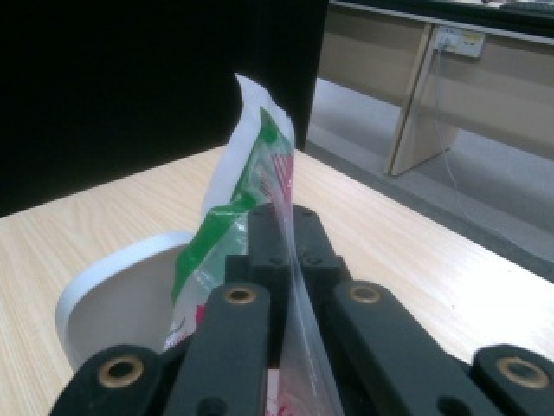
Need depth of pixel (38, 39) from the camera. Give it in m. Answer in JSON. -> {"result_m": 0.673}
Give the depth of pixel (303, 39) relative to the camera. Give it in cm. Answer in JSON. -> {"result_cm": 126.8}
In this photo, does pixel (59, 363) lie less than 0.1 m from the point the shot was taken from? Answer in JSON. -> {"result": false}
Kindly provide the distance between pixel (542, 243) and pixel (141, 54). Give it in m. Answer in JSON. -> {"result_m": 1.606}
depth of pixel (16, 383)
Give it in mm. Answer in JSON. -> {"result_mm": 272}
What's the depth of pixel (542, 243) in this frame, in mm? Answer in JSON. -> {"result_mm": 1562}
